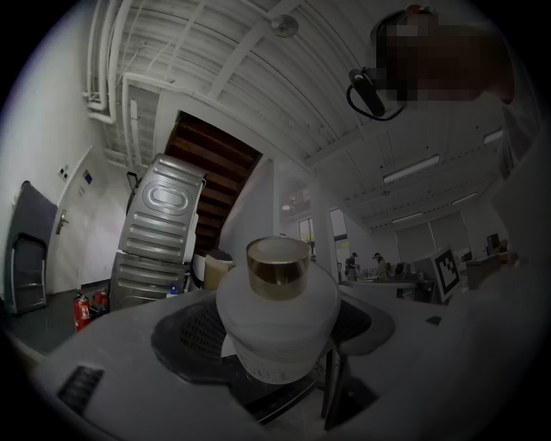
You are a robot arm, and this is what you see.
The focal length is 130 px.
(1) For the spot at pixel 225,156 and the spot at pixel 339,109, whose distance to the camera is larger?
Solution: spot at pixel 225,156
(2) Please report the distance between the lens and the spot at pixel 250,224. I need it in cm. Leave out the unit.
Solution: 185
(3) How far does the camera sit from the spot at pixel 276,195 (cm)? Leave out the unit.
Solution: 165
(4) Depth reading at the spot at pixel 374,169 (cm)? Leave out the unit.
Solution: 218
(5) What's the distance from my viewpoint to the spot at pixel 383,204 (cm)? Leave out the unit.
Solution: 344
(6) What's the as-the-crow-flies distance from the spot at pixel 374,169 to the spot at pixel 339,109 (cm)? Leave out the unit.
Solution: 155
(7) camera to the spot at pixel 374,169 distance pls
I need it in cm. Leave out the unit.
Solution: 218
